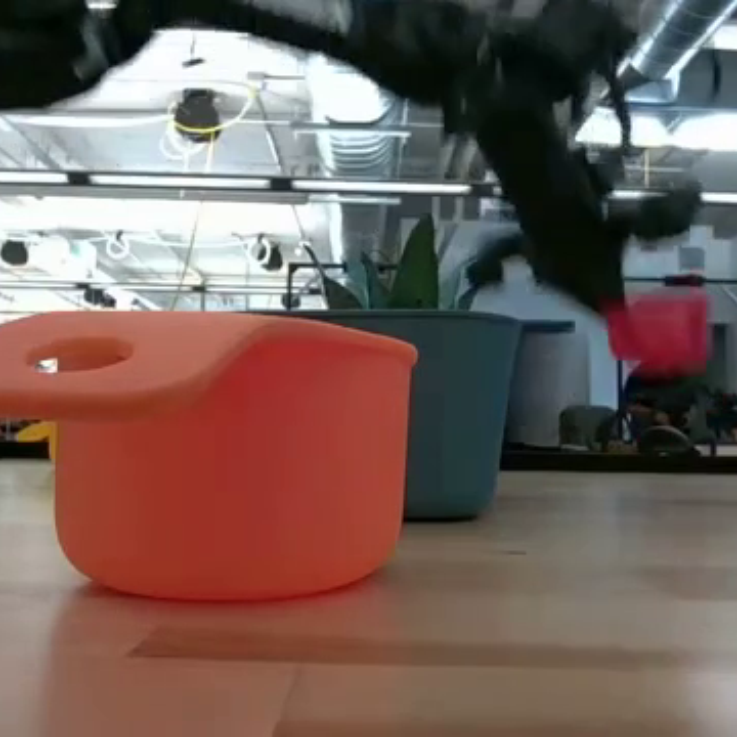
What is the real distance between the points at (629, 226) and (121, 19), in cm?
37.6
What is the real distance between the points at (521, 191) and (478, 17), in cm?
11.5
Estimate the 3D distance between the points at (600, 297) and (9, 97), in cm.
44.0
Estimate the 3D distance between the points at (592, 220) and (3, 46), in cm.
39.1
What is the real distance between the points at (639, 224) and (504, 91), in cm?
12.5
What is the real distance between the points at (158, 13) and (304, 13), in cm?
10.4
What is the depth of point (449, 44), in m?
0.428
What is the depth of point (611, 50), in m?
0.462
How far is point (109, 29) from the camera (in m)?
0.467
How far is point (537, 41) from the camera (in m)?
0.454
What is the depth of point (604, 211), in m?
0.482
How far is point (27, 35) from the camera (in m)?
0.388
